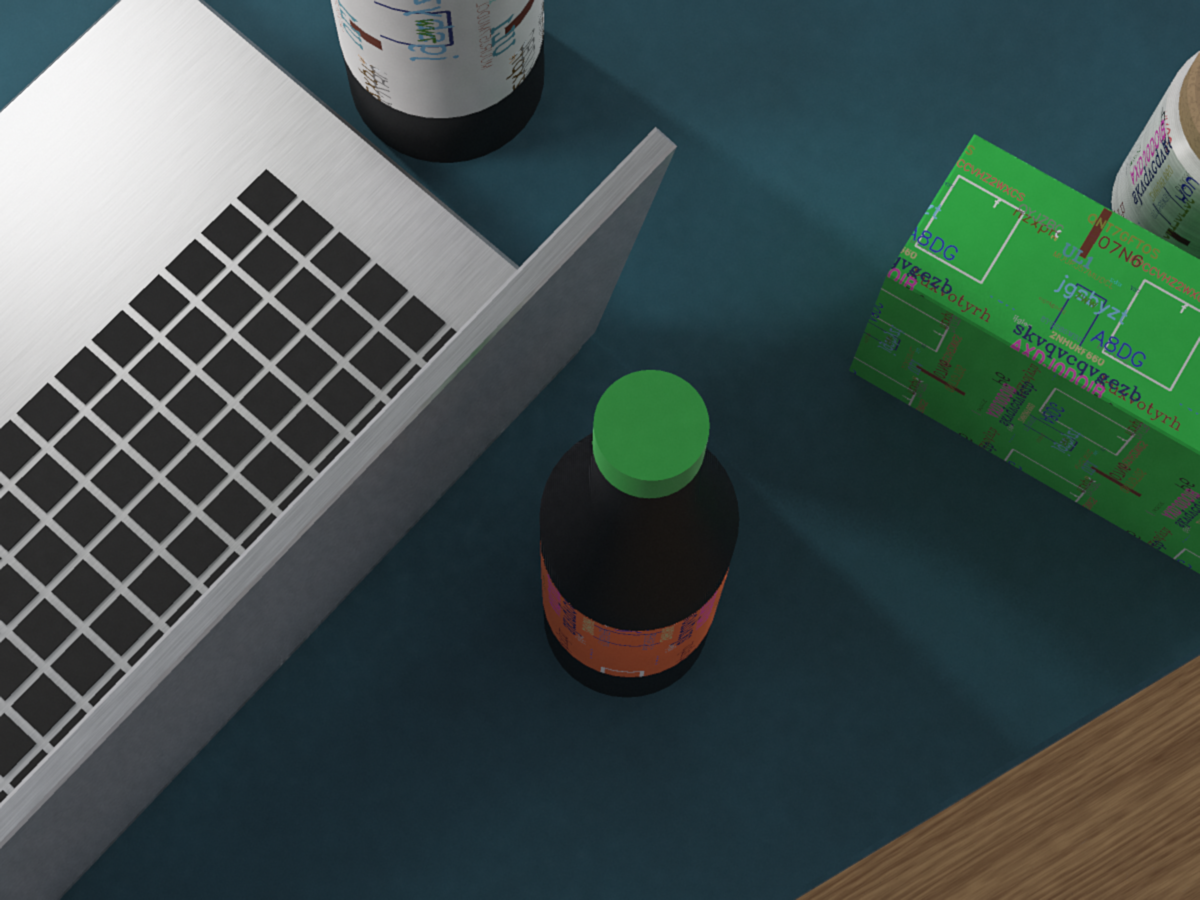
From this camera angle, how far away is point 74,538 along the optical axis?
0.77 m

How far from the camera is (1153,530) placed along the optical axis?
30.45 inches

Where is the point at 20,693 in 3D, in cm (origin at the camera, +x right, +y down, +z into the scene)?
(-20.3, 8.5, 75.4)

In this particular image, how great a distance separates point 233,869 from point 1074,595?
1.036ft

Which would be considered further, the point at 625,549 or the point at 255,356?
the point at 255,356

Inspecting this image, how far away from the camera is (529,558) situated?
78.3 centimetres

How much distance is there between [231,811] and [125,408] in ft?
0.50

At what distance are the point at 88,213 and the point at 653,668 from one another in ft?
0.91

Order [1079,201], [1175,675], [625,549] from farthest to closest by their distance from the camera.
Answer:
[1175,675] > [1079,201] > [625,549]

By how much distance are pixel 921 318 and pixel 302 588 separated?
22.9 cm

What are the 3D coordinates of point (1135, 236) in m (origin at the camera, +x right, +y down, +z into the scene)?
(0.178, -0.071, 0.717)

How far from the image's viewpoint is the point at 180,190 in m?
0.81

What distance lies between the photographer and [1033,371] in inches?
28.04

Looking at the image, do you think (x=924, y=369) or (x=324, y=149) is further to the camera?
(x=324, y=149)

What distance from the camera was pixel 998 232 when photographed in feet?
2.35

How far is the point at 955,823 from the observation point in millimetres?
1648

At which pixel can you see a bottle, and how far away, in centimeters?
(636,539), 60.5 centimeters

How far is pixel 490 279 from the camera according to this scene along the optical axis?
80.1 cm
